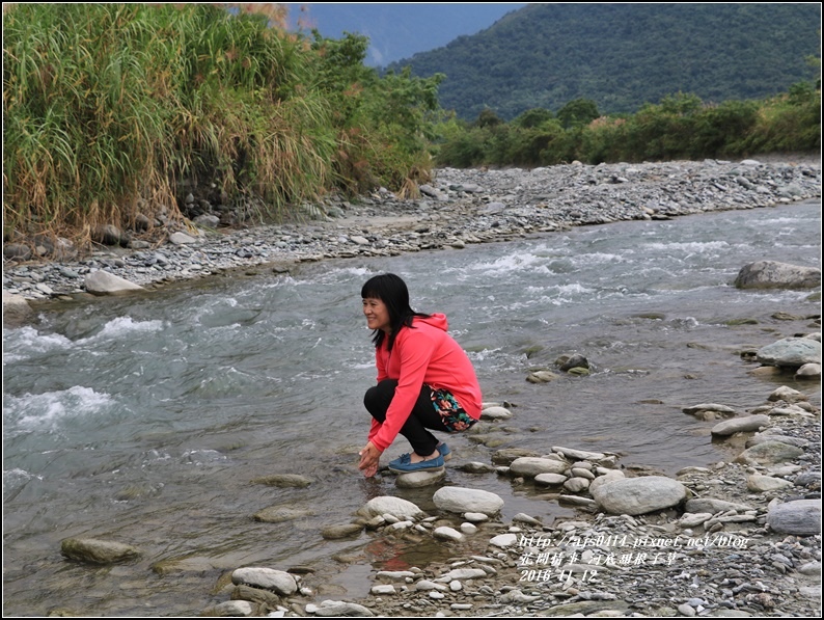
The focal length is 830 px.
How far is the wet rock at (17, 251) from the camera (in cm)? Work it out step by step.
Opposite edges: (3, 252), (32, 252)
Real span ≈ 31.6 cm
Span in pixels = 32 − 3 = 29 px
Distance from the camera = focal length × real span ÷ span in pixels = 830 × 31.6 ÷ 29 = 904.4 cm
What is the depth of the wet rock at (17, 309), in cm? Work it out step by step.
Opposite edges: (4, 290), (4, 327)
Real span ≈ 33.3 cm
Span in pixels = 327 − 290 = 37 px
Distance from the camera = focal length × real span ÷ span in pixels = 830 × 33.3 ÷ 37 = 747.0 cm
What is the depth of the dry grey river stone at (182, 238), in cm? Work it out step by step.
Opposite edges: (168, 238), (196, 238)
Real span ≈ 36.1 cm
Span in pixels = 196 − 168 = 28 px
Distance from the camera = focal length × real span ÷ span in pixels = 830 × 36.1 ÷ 28 = 1070.1 cm
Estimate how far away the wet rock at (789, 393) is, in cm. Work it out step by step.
Opposite edges: (768, 395), (807, 398)
Real span ≈ 21.8 cm
Span in pixels = √((807 − 768)² + (398 − 395)²) = 39 px
Distance from the camera = focal length × real span ÷ span in pixels = 830 × 21.8 ÷ 39 = 463.9 cm
